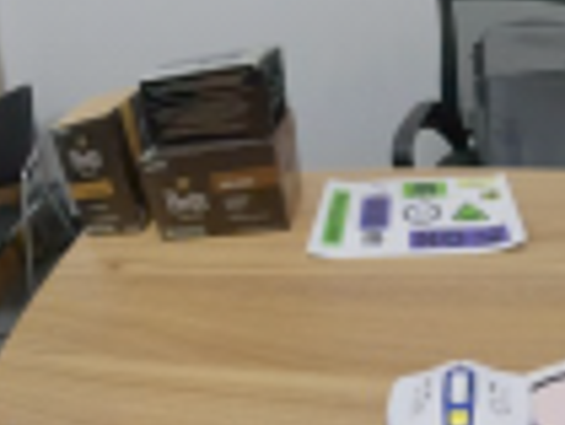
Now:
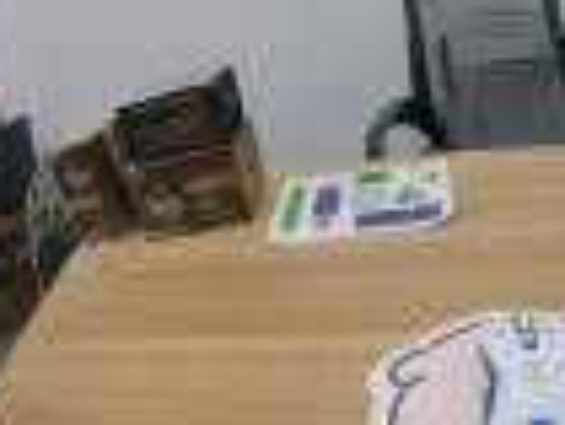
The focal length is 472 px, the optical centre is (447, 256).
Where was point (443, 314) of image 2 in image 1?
[526, 360]
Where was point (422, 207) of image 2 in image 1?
[485, 229]
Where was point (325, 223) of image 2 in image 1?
[375, 238]
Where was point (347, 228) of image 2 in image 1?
[401, 246]
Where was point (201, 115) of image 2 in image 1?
[243, 101]
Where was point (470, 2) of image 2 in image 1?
[508, 8]
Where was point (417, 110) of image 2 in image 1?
[443, 115]
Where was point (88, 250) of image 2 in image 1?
[90, 241]
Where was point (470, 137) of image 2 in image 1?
[501, 149]
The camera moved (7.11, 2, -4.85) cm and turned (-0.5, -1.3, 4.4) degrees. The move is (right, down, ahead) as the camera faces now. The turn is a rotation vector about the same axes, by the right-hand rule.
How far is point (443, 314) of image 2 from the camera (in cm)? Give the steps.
In image 1: (526, 360)
Lens distortion: small
Corrected for the turn = (526, 360) rotated by (0.5, 1.3, -4.4) degrees = (545, 349)
Parallax in x = 545 - 443 = 102 px
Pixels from centre = 545 - 447 = 98 px
Depth = (focal length * move right - pixels from centre * move ahead) / parallax = (472 * 7.11 - 98 * (-4.85)) / 102 = (3355.92 - (-475.3)) / 102 = 3831.22 / 102 = 37.6 cm
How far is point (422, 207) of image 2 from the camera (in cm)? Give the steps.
In image 1: (485, 229)
Lens distortion: small
Corrected for the turn = (485, 229) rotated by (0.5, 1.3, -4.4) degrees = (493, 222)
Parallax in x = 493 - 422 = 71 px
Pixels from centre = 493 - 447 = 46 px
Depth = (focal length * move right - pixels from centre * move ahead) / parallax = (472 * 7.11 - 46 * (-4.85)) / 71 = (3355.92 - (-223.1)) / 71 = 3579.02 / 71 = 50.4 cm
